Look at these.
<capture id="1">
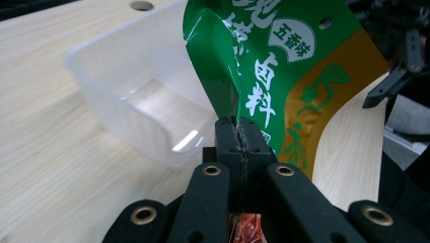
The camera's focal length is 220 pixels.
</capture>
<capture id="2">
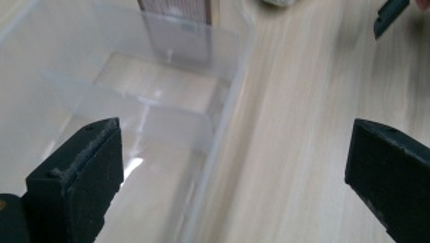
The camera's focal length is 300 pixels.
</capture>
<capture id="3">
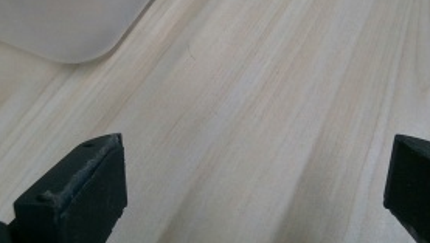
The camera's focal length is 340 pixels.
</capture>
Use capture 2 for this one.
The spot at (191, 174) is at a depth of 23.5 centimeters.
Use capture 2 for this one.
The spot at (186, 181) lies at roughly 23.2 centimeters from the camera.
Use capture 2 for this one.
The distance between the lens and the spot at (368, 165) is 8.9 centimeters.
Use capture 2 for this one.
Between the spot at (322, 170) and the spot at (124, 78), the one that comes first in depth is the spot at (322, 170).
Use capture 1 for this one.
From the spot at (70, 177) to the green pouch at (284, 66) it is 22.6 centimeters.
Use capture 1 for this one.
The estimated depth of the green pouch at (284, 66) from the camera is 15.7 centimeters.
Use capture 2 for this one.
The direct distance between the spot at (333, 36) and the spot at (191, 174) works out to 20.9 centimeters.
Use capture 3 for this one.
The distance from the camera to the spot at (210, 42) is 17.1 centimeters.
